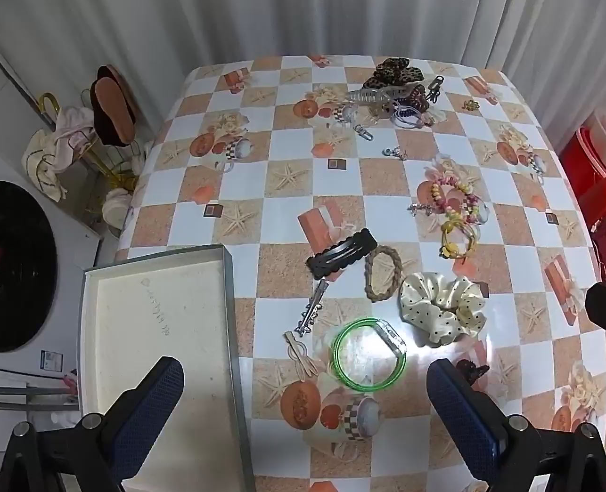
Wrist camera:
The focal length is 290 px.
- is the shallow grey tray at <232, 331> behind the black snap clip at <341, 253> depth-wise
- no
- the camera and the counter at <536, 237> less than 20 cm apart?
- no
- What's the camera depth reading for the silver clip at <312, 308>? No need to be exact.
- The z-distance from the camera to the silver clip at <312, 308> is 31 cm.
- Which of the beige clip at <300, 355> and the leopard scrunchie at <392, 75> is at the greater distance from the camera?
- Between the leopard scrunchie at <392, 75> and the beige clip at <300, 355>, the one that lies farther from the camera is the leopard scrunchie.
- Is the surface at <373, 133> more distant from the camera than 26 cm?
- yes
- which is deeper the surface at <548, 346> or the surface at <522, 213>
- For the surface at <548, 346> versus the surface at <522, 213>, the deeper object is the surface at <522, 213>.
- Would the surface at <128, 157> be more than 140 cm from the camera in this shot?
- no
